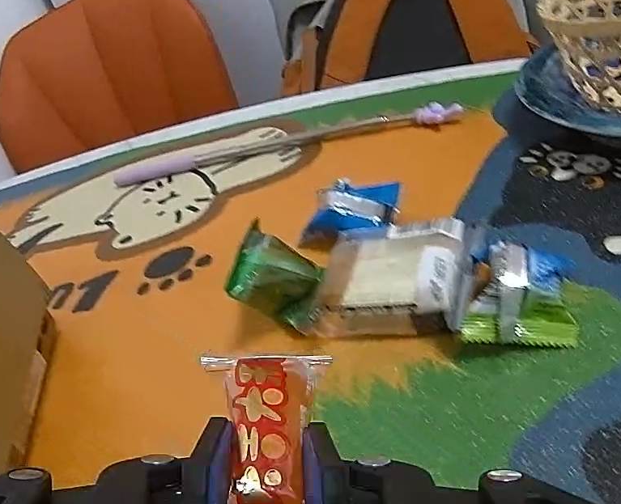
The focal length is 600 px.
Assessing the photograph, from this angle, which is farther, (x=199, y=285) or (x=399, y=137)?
(x=399, y=137)

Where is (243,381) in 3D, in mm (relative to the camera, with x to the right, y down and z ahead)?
(-17, 32, 149)

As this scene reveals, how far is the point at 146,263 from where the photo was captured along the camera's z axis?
40.8 cm

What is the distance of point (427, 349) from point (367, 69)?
21.35 inches

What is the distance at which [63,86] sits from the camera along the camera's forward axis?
3.655 ft

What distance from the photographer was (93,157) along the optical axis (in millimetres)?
658

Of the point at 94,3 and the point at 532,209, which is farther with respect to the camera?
the point at 94,3

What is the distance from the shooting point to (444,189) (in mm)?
353

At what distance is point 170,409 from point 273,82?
101.6 cm

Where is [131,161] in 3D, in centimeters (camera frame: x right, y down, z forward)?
(-17.8, -9.3, 58.6)

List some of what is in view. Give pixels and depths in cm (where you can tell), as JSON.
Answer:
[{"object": "blue-and-white sachet", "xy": [355, 208], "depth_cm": 32.5}, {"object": "clear wrapped cake", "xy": [391, 281]}]

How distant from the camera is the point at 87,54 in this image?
1.114 meters

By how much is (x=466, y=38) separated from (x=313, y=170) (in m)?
0.357

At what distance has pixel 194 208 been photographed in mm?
449

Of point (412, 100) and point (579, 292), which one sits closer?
point (579, 292)

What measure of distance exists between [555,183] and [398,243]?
4.36 inches

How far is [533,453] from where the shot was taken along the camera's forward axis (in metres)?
0.201

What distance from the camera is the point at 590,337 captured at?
9.12 inches
